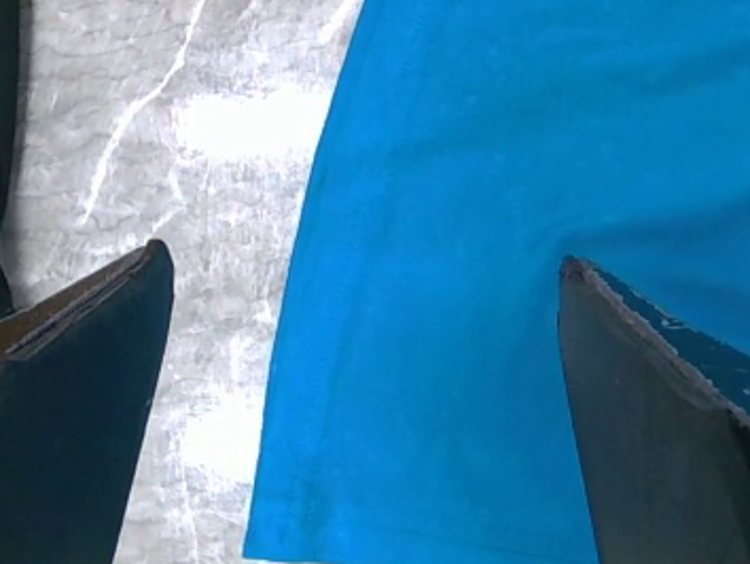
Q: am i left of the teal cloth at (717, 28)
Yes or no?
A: yes
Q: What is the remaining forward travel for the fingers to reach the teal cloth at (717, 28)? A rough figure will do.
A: That'd be 12 cm.
